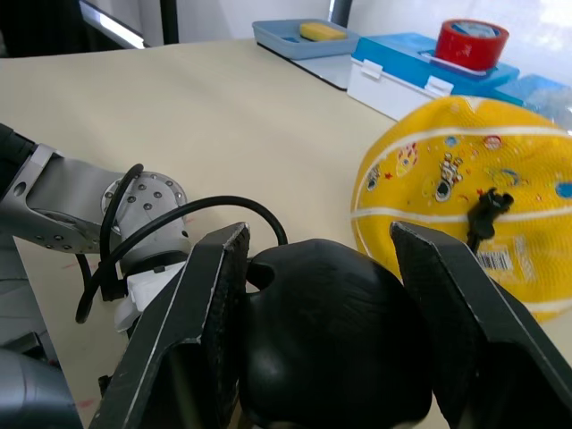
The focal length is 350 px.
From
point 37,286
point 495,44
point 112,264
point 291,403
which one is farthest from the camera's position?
point 495,44

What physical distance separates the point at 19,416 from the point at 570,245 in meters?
0.50

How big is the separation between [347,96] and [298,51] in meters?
0.18

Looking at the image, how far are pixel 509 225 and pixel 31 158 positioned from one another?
12.66 inches

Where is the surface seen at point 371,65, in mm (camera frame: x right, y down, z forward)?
(141, -239, 571)

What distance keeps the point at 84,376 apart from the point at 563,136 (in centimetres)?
35.2

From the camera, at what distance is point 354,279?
77 mm

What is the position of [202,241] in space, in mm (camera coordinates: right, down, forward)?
(-19, 7, 79)

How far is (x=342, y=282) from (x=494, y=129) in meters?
0.22

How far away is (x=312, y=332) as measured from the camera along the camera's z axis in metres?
0.07

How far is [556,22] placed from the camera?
0.66 m

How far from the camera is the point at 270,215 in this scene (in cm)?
21.7

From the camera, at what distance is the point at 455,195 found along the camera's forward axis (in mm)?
253

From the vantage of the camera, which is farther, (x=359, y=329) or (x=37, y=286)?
(x=37, y=286)

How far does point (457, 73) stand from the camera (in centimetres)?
50.3

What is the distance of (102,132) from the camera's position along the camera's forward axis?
447 millimetres

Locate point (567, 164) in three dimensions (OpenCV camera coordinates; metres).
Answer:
(0.185, -0.031, 0.226)

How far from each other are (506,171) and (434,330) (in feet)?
0.71

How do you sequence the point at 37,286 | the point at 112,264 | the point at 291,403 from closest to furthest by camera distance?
the point at 291,403 < the point at 112,264 < the point at 37,286

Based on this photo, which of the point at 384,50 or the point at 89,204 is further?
the point at 384,50

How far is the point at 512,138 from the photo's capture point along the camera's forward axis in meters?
0.23

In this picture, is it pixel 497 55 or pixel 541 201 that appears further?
pixel 497 55

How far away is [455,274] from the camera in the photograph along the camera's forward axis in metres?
0.07
